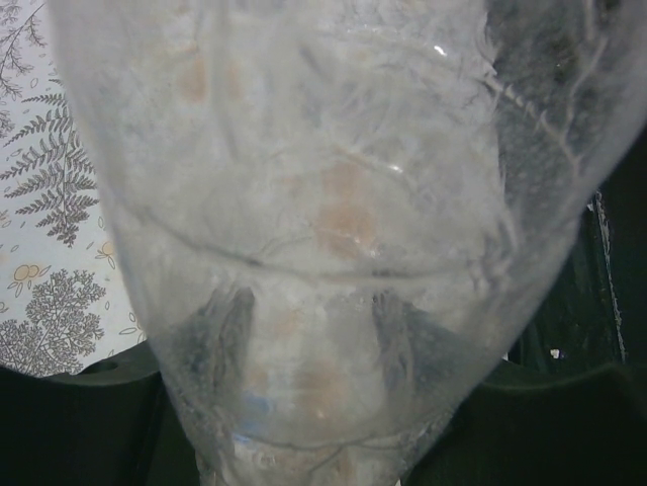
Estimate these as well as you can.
[INFO] the surface at (x=251, y=114) distance to camera: 0.303 meters
[INFO] Euclidean distance the surface at (x=148, y=449) to the surface at (x=429, y=255): 0.233 meters
[INFO] depth of the surface at (x=429, y=255): 0.270 meters
[INFO] which farther the surface at (x=148, y=449) or the surface at (x=251, y=42): The surface at (x=251, y=42)
[INFO] the surface at (x=506, y=167) depth value: 0.295 meters
[INFO] lens-to-surface at (x=399, y=226) distance: 0.275 meters
